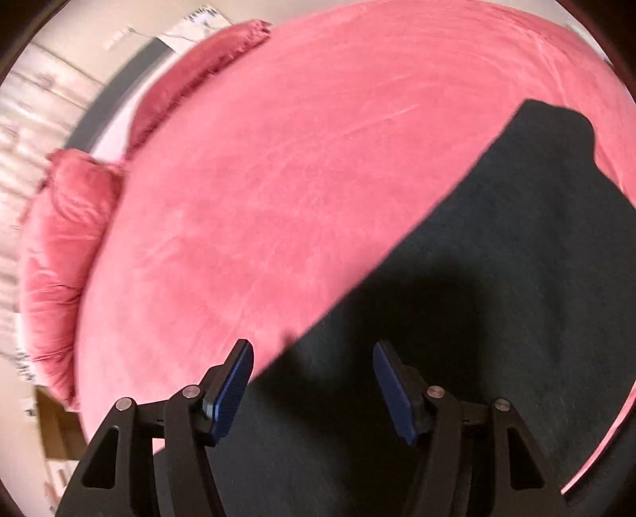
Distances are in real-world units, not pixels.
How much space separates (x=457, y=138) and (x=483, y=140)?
0.023 meters

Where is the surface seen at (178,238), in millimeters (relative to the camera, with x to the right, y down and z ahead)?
(-166, -46, 266)

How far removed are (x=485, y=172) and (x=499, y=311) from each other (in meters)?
0.093

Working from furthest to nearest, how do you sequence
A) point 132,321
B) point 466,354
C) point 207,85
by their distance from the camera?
1. point 207,85
2. point 132,321
3. point 466,354

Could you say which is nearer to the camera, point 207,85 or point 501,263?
point 501,263

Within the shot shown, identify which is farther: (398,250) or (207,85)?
(207,85)

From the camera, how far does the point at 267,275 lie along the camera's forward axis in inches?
7.29

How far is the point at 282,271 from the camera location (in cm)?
17.9

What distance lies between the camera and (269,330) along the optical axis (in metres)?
0.170

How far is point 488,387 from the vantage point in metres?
0.093

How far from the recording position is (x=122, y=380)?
0.274m

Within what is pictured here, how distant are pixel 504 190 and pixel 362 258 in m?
0.109

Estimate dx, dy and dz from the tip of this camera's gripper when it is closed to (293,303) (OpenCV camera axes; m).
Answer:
(-0.015, -0.017, 0.038)

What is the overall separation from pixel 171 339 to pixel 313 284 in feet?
0.577

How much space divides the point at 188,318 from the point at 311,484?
18.6cm

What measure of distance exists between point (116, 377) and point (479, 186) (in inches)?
20.82

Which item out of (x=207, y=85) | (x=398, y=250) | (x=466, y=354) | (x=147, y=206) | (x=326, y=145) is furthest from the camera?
(x=207, y=85)

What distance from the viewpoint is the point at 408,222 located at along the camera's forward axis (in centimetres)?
14.3

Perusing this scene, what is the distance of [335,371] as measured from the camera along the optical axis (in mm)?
137

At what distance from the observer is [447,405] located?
6.3cm

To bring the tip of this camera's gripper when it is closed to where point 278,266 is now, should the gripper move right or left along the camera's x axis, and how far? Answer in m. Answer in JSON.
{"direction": "left", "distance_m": 0.027}

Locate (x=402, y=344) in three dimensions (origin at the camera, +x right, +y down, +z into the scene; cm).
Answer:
(4.9, 3.8, 12.3)

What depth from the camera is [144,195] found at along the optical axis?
0.404 meters

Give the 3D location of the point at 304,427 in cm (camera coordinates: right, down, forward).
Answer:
(-0.5, 9.7, 13.4)

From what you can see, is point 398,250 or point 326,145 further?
point 326,145

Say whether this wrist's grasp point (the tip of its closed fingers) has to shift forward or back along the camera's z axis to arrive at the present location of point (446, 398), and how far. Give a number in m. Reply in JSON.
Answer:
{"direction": "back", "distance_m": 0.062}

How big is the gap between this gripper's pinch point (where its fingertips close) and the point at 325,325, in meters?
0.022
